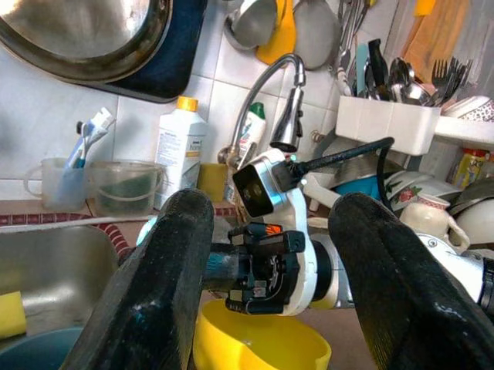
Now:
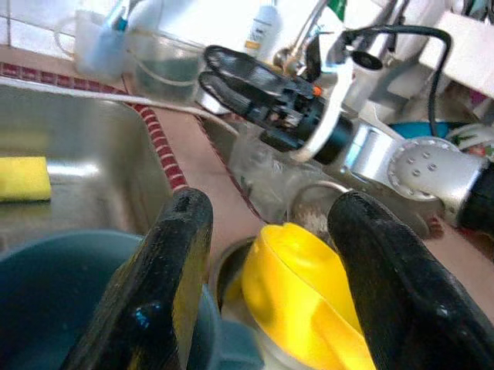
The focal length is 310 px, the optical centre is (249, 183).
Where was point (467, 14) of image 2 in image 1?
[355, 95]
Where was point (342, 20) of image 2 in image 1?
[263, 118]
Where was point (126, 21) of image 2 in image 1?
[83, 160]
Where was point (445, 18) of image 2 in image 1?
[342, 100]
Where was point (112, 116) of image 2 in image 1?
[79, 239]
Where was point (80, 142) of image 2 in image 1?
[53, 270]
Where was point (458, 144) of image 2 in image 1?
[390, 191]
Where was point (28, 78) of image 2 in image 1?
[2, 223]
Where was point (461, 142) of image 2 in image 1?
[393, 188]
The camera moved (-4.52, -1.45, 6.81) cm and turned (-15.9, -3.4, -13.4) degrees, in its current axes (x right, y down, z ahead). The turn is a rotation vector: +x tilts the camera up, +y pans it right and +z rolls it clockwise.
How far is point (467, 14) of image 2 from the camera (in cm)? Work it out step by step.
Match in image 1: (355, 95)
Lens distortion: small
With the camera's turn undone = (355, 95) rotated by (15.9, 3.4, 13.4) degrees = (421, 23)
Parallax in x = 421 - 467 = -46 px
Pixels from centre = 421 - 249 = 172 px
Depth = (focal length * move right - pixels from centre * move ahead) / parallax = (310 * (-4.52) - 172 * 6.81) / (-46) = (-1401.2 - 1171.32) / (-46) = -2572.52 / (-46) = 55.9 cm
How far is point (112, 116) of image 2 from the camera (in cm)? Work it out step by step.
Match in image 1: (79, 239)
Lens distortion: small
With the camera's turn undone = (79, 239) rotated by (15.9, 3.4, 13.4) degrees = (103, 115)
Parallax in x = 103 - 112 = -9 px, too small to triangulate
Estimated depth: about 45.0 cm
